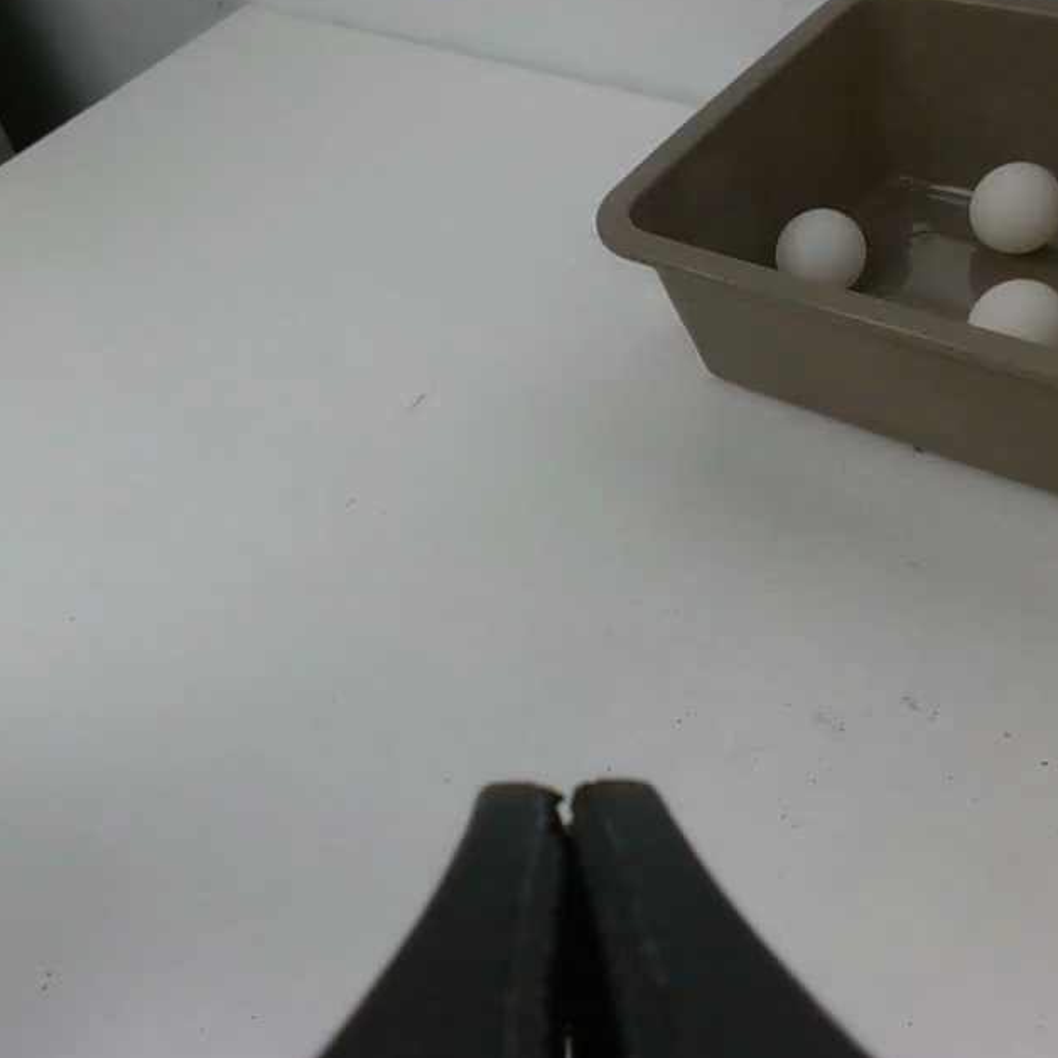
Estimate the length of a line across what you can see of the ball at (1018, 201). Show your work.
Real size ~ 3.9 cm
Edge pixels: (1018, 162), (1018, 253)
Size in pixels = 253 - 162 = 91 px
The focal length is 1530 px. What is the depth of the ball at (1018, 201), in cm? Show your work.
Depth = focal length * real size / size in pixels = 1530 * 3.9 / 91 = 65.6 cm
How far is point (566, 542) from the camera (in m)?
0.626
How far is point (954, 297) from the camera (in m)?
0.684
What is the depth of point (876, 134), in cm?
74.2
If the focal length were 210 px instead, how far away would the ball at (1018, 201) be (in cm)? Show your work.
Depth = focal length * real size / size in pixels = 210 * 3.9 / 91 = 9.0 cm
